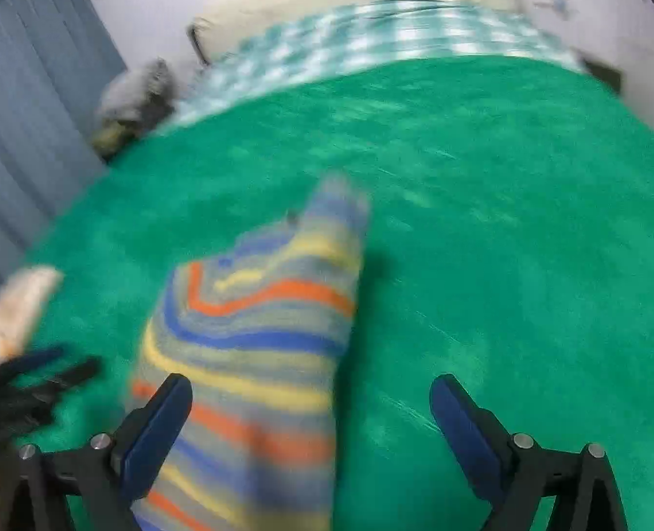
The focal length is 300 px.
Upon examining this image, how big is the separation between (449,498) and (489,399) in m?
0.060

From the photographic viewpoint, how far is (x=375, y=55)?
773 mm

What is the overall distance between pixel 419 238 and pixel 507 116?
0.957 feet

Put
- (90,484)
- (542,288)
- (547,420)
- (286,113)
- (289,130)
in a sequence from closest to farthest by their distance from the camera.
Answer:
1. (90,484)
2. (547,420)
3. (542,288)
4. (289,130)
5. (286,113)

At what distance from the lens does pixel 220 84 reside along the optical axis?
111.6 centimetres

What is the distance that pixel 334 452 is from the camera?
0.457 ft

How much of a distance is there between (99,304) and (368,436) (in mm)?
372

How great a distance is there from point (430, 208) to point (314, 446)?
0.209 metres

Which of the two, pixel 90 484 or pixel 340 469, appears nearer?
pixel 90 484

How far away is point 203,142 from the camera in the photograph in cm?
60.7

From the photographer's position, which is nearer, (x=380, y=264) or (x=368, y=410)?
(x=368, y=410)

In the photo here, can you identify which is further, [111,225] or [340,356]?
[111,225]

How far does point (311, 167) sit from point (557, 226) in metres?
0.283

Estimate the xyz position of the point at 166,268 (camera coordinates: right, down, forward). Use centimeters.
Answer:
(-18.4, 0.1, 31.0)

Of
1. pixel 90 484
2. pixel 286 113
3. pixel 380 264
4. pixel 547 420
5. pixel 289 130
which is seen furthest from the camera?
pixel 286 113

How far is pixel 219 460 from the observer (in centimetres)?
13.7

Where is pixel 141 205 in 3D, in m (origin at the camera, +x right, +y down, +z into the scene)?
(-0.350, -0.123, 0.484)

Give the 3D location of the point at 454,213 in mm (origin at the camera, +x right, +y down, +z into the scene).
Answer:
(110, -46, 238)

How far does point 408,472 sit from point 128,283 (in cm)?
36.5

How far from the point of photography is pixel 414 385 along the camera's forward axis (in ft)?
0.527

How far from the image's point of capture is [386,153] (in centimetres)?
33.1

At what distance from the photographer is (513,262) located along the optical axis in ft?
0.630

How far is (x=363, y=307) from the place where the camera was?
20.6cm
